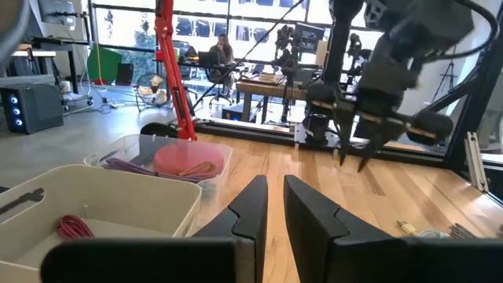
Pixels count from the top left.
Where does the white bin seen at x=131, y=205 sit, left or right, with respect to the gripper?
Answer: To center on the white bin seen at x=131, y=205, the arm must translate left.
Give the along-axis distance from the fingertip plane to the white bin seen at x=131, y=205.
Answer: Looking down the gripper's axis, the fingertips are behind the white bin seen at x=131, y=205 by 0.19 metres.
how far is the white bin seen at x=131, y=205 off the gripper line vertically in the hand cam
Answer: In the end effector frame, the vertical misalignment between the approach axis and the white bin seen at x=131, y=205 is 0.14 metres down.
